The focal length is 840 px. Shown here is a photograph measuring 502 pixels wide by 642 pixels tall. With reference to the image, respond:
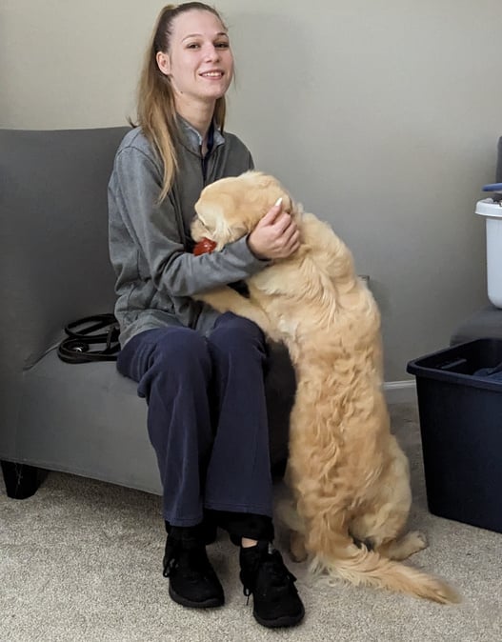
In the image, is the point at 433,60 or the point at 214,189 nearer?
the point at 214,189

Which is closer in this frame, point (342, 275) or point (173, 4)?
point (342, 275)

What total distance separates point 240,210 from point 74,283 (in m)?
0.59

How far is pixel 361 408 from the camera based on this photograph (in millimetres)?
1633

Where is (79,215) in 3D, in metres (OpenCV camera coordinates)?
(-0.42, -0.26, 2.04)

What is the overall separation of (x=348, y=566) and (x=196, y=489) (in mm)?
352

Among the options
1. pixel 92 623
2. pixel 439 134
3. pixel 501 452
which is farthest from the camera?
pixel 439 134

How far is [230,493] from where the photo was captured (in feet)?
5.25

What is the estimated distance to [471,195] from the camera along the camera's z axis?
8.83ft

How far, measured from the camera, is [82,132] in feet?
6.86

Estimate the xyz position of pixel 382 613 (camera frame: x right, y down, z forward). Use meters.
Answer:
(0.25, 0.55, 1.58)

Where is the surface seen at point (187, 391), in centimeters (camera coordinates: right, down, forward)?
(-12, 13, 158)

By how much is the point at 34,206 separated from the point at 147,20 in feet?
2.20

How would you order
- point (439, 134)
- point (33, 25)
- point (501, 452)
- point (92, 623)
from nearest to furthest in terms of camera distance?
point (92, 623), point (501, 452), point (33, 25), point (439, 134)

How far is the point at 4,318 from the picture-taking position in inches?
75.7

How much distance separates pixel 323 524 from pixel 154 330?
523mm

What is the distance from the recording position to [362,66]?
2.49 metres

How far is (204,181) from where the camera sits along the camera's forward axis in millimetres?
1889

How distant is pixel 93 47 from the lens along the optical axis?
2271 mm

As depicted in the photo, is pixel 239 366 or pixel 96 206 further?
pixel 96 206

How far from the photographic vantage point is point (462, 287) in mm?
2746

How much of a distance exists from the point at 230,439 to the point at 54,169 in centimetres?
83

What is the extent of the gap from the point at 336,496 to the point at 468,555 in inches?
14.6
